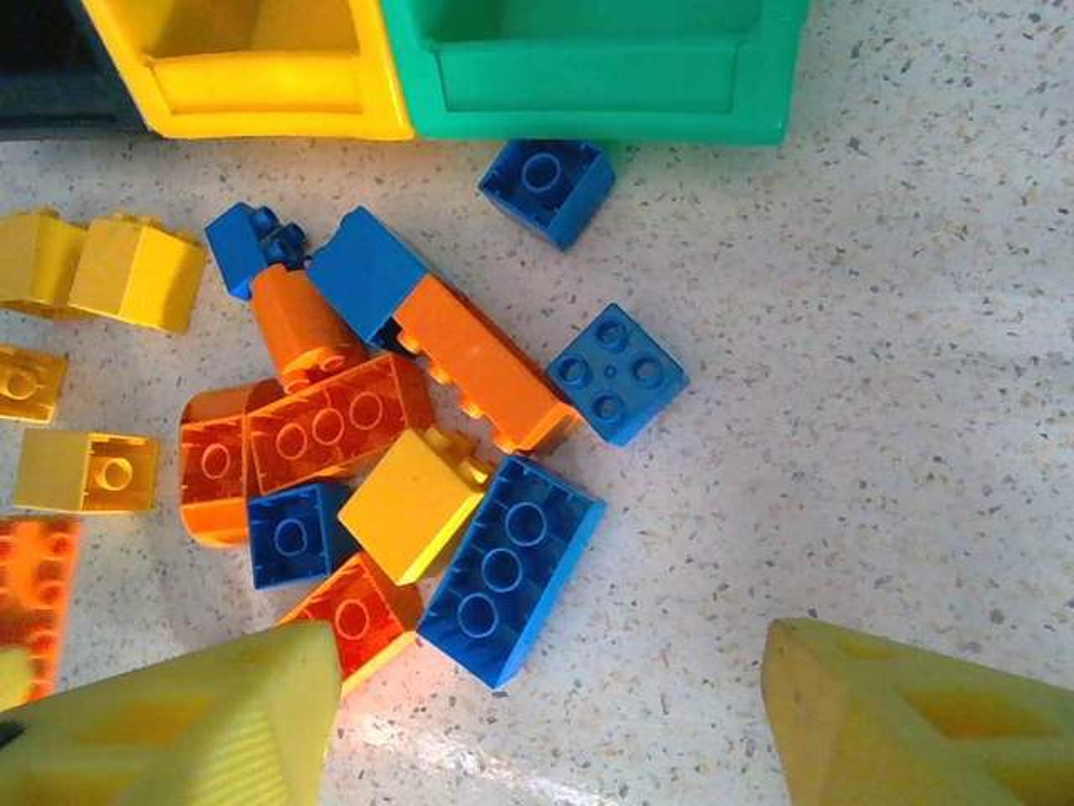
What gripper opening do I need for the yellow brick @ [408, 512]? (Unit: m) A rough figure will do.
Around 0.03 m

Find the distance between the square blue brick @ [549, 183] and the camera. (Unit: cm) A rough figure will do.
Around 22 cm

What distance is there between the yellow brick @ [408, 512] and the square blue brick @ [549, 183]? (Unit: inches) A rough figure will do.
Around 5 in

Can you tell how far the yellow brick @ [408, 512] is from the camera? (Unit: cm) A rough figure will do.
Around 20 cm

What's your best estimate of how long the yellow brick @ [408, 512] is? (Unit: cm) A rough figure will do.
Around 5 cm

